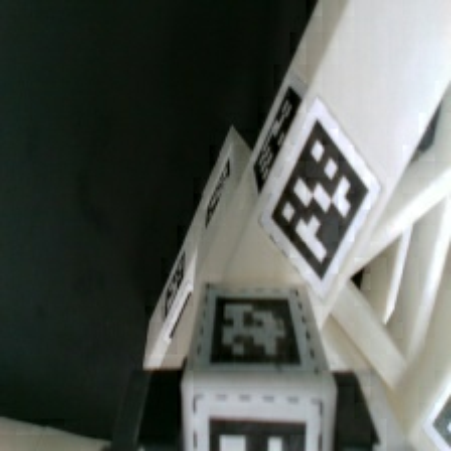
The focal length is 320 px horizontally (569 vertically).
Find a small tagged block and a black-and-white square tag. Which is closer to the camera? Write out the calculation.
Small tagged block: pixel (256, 377), depth ~ 6.5 cm
Black-and-white square tag: pixel (315, 210), depth ~ 9.4 cm
Compare the depths: 6.5 < 9.4
Closer to the camera: small tagged block
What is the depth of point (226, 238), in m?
0.107
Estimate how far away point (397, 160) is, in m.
0.092
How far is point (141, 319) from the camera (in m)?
0.209
